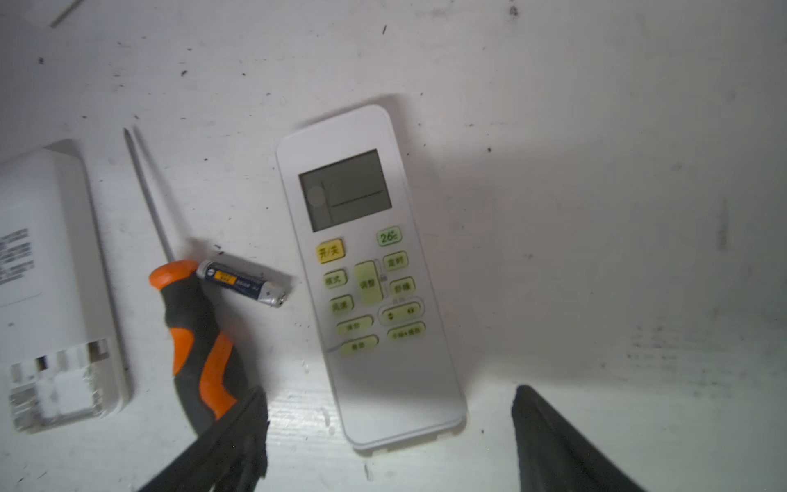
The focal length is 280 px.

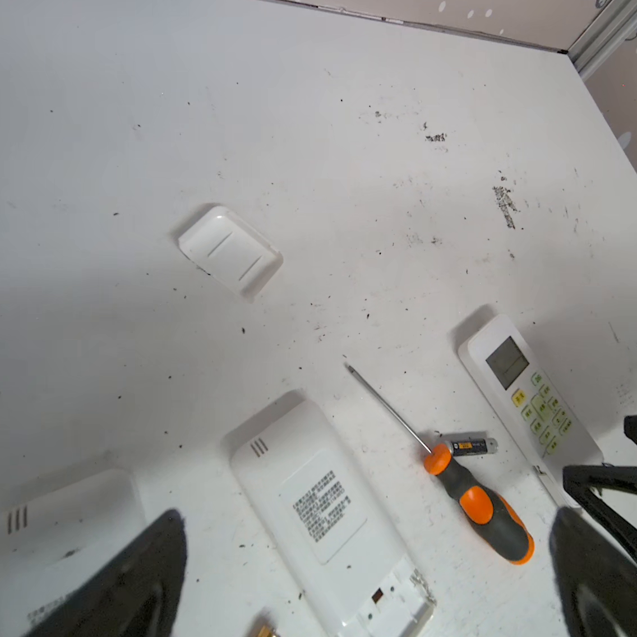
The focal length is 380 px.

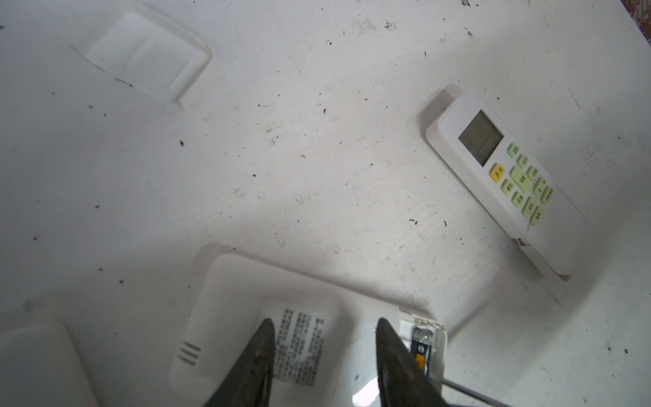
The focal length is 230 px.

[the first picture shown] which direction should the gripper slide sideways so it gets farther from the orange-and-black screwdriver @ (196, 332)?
right
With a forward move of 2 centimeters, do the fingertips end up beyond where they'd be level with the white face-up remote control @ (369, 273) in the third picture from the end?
no
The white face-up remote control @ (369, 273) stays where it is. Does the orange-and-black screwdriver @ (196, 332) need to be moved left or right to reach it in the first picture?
right
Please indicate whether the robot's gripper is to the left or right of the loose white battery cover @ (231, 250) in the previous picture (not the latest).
right
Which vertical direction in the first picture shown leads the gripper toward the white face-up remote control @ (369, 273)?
up
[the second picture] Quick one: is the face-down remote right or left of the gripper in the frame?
left
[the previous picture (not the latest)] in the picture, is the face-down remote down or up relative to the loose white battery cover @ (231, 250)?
down
